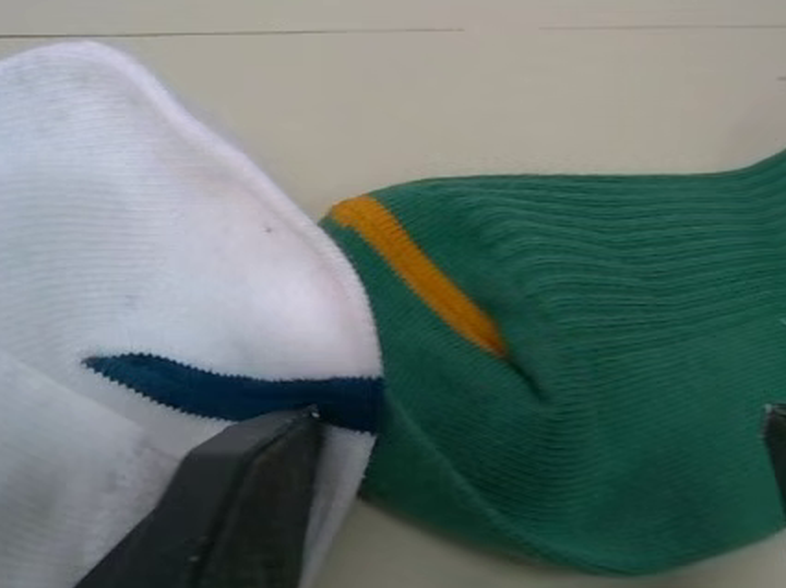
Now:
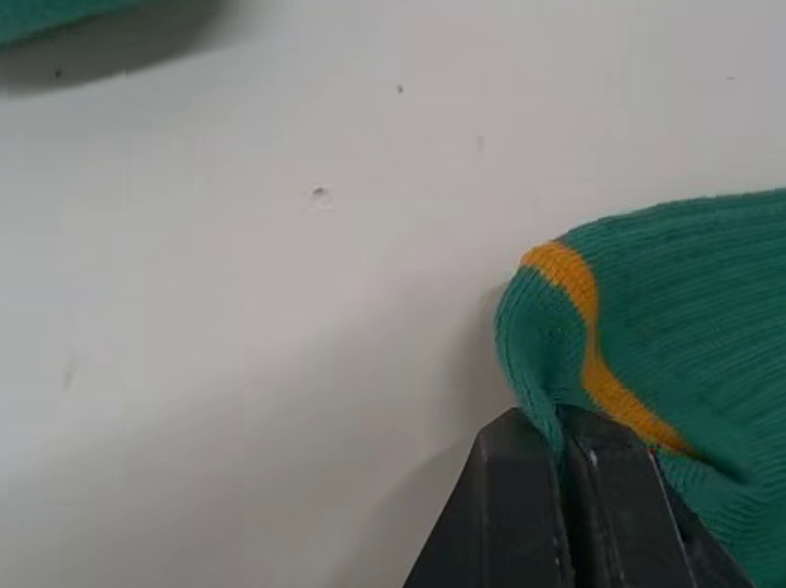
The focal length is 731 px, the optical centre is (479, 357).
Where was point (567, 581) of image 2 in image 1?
on the gripper
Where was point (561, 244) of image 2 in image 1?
moved
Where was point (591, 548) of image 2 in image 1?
on the gripper
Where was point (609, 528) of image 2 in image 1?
on the gripper
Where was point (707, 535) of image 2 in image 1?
on the gripper
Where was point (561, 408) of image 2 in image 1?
on the gripper
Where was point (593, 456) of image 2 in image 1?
on the gripper
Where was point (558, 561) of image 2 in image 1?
on the gripper
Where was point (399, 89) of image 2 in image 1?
out of view
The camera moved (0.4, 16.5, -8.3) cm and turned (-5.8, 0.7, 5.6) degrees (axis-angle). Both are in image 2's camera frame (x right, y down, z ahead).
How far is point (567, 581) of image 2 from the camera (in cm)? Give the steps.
In image 1: it moves with the camera, so can't triangulate
Estimated depth ≈ 6.2 cm
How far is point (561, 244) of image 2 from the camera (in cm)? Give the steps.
In image 1: it moved, so can't triangulate
Estimated depth ≈ 10.1 cm
